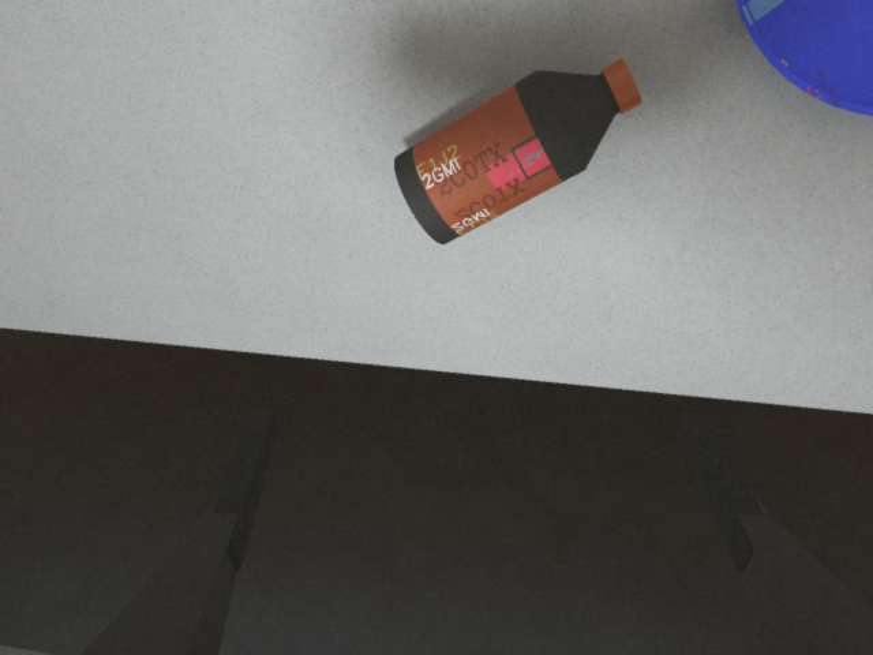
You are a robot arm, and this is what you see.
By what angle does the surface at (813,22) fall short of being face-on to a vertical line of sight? approximately 18°
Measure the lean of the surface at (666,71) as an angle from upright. approximately 90°
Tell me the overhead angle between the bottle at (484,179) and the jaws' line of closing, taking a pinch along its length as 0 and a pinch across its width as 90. approximately 32°
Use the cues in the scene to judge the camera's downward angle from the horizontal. approximately 62°
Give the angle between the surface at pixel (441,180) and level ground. approximately 15°
